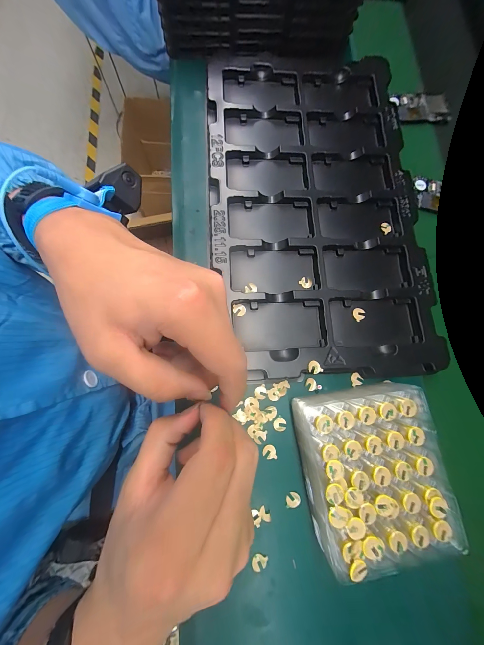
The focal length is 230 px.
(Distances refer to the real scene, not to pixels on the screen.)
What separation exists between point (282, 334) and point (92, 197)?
261 mm

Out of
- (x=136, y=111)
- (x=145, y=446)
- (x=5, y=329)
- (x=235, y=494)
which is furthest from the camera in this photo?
(x=136, y=111)

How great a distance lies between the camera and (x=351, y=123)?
0.404m

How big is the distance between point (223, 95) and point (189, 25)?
143 mm

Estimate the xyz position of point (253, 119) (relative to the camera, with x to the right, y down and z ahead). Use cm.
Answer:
(2.1, -35.8, 39.9)

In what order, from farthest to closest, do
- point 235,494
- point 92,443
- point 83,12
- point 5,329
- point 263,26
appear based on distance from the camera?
point 83,12
point 263,26
point 92,443
point 5,329
point 235,494

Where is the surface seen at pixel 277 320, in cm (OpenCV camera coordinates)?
(5.2, -0.3, 33.5)

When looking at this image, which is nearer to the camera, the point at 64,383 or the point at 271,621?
the point at 64,383

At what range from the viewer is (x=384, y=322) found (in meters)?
0.343

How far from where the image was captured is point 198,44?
414mm

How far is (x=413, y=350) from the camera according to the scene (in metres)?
0.319

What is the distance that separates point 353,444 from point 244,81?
602mm

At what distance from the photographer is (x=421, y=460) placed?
0.254 metres

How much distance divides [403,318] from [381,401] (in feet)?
0.500

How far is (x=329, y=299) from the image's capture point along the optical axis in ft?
1.094

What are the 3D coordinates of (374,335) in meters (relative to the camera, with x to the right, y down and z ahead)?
(0.196, 0.020, 0.335)

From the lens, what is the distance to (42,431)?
7.71 inches

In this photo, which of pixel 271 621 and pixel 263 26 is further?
pixel 263 26

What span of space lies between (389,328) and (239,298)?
230 mm

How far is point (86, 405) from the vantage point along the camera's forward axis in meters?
0.251

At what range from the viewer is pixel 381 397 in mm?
272

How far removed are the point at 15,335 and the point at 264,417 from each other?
0.275 m

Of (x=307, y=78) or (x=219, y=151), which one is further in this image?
(x=307, y=78)
